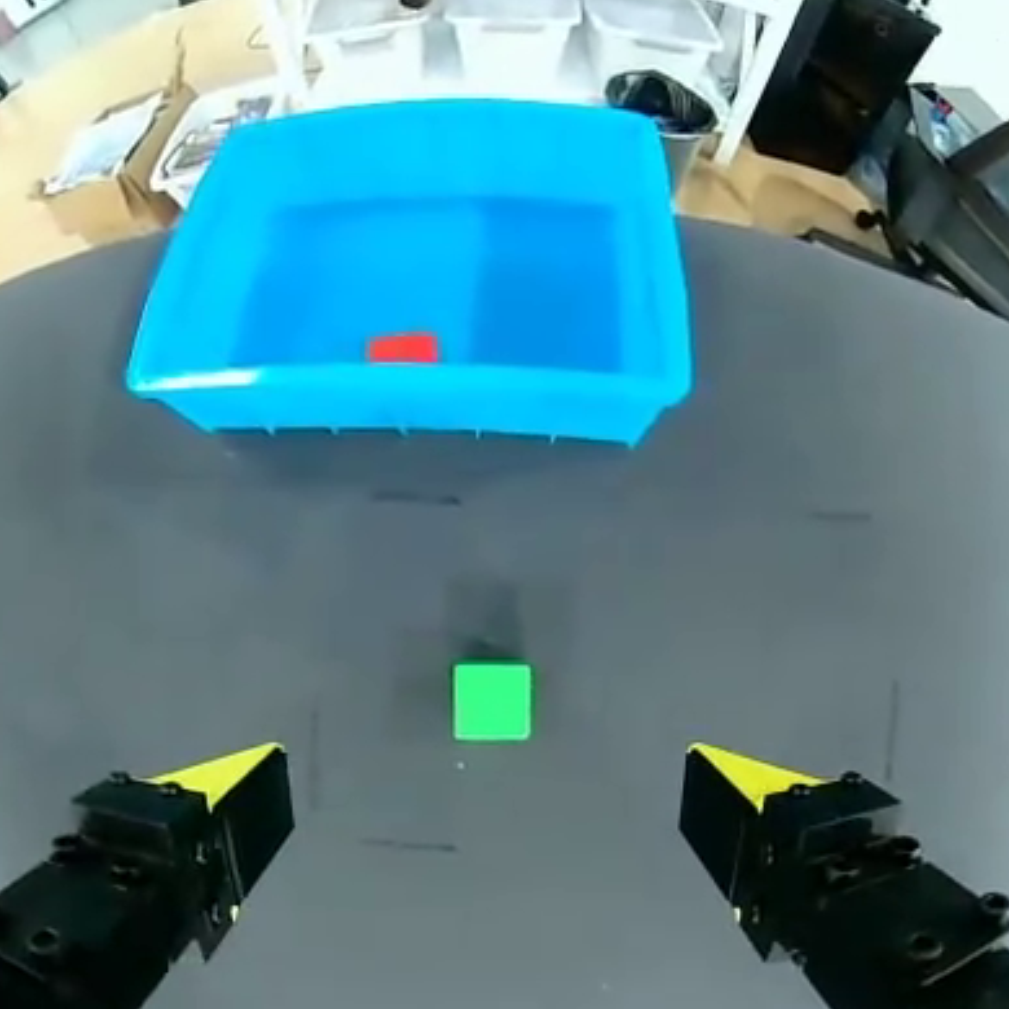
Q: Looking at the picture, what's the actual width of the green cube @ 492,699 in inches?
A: 1.2 inches
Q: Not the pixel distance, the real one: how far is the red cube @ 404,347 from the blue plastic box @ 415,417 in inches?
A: 1.2 inches
